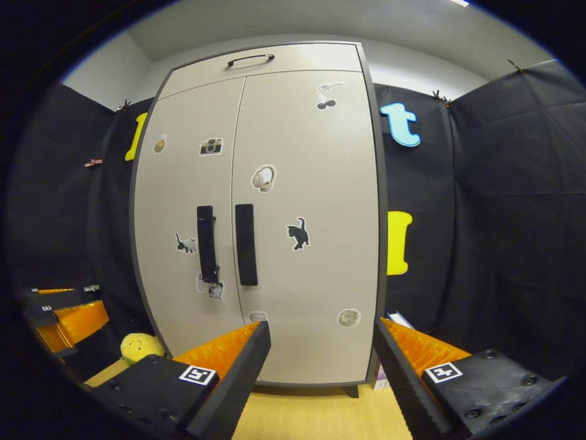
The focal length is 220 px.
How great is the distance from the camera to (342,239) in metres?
0.353

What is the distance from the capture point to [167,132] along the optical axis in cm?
39.5

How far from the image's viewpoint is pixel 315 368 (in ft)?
1.196

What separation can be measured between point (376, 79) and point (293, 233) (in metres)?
1.166

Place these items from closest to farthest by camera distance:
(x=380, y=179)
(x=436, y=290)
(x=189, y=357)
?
(x=189, y=357) < (x=380, y=179) < (x=436, y=290)

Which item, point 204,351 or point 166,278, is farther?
point 166,278

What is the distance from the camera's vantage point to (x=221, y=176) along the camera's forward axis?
1.256 ft

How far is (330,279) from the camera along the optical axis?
1.169 feet

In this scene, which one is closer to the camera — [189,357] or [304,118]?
[189,357]

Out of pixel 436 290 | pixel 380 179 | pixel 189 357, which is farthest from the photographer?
pixel 436 290

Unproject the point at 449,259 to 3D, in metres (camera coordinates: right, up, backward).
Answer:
(0.738, -0.209, -0.797)

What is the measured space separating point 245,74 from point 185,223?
0.400m

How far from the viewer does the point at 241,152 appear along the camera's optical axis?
373 mm

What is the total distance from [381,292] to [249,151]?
0.385 metres

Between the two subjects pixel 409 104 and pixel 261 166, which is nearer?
pixel 261 166

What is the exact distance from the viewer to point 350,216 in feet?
1.150

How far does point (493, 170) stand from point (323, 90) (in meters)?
0.842

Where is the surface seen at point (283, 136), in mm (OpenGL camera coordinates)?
(-21, 171, -361)

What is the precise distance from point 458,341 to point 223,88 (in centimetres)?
143.0

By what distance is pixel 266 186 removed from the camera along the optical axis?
1.204 ft

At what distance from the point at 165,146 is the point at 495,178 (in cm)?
117.2

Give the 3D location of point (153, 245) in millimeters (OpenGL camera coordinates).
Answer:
(-320, -60, -405)

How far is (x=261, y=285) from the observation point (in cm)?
37.3
